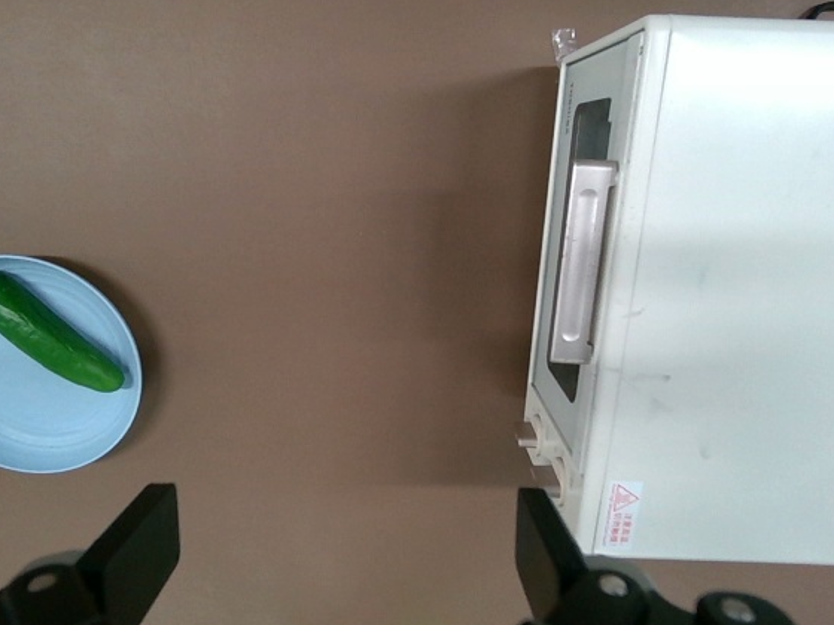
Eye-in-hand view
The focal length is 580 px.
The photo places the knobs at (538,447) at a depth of 502 mm.
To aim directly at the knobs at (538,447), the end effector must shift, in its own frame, down.
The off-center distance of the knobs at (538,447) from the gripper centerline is 135 mm right.
